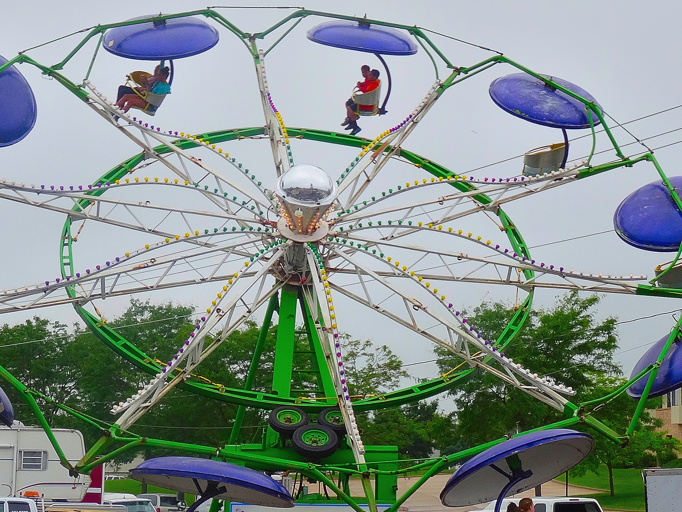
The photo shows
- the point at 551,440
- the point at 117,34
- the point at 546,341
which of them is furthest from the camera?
the point at 546,341

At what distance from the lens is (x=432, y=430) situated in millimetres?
47430

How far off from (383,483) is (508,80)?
267 inches

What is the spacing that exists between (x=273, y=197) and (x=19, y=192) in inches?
149

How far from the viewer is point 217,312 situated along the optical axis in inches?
724

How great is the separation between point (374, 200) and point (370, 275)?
119cm

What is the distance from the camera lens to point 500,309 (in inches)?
1807

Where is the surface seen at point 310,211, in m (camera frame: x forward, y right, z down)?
(18.70, -0.46, -0.67)

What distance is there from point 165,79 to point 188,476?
23.3ft

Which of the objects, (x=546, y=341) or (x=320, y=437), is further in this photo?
(x=546, y=341)

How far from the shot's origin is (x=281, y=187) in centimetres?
1887

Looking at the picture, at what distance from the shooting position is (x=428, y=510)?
208 feet

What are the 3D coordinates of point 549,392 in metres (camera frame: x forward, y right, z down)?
(18.62, 3.19, 2.08)

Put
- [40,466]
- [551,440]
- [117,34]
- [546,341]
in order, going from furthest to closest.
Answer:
[546,341]
[40,466]
[117,34]
[551,440]

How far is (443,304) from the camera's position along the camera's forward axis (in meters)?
18.5

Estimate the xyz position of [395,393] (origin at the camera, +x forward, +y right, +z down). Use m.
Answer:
(18.60, 0.82, 2.09)

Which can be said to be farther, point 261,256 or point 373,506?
point 261,256

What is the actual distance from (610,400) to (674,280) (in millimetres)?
2109

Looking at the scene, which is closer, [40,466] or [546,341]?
[40,466]

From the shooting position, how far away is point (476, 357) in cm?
1833

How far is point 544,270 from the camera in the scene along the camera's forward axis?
1876 centimetres

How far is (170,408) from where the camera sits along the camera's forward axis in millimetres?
56933

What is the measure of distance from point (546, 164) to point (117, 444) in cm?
809
